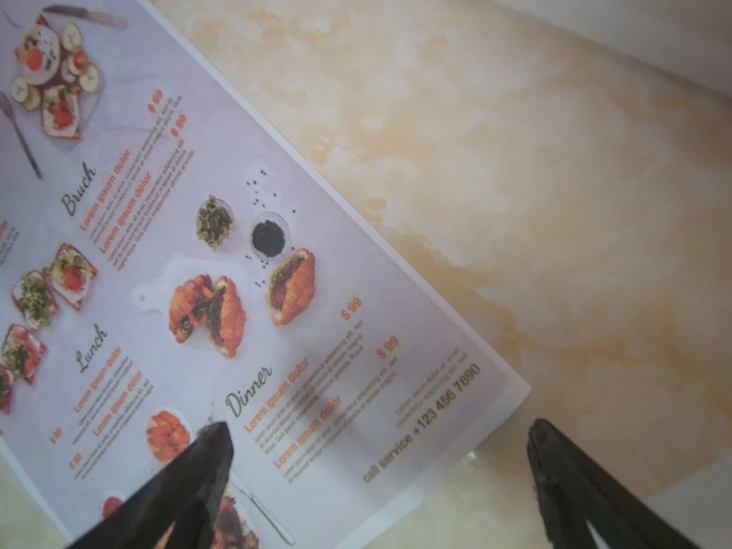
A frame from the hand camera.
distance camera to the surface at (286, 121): 11.4 centimeters
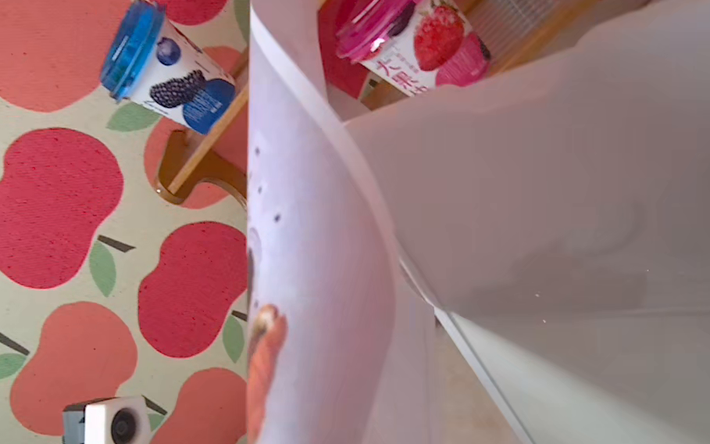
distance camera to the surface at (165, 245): 64.5 centimeters
